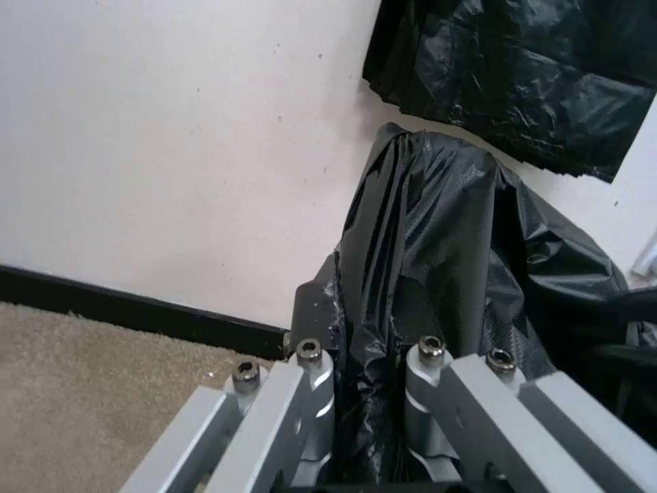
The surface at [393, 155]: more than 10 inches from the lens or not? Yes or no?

No

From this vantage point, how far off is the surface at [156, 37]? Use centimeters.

About 40.8 centimeters

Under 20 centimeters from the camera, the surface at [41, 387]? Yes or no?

No

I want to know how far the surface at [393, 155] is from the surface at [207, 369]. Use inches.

About 20.4 inches

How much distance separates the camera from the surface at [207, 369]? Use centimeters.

About 57.0 centimeters

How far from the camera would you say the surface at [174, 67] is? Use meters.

About 0.424 meters

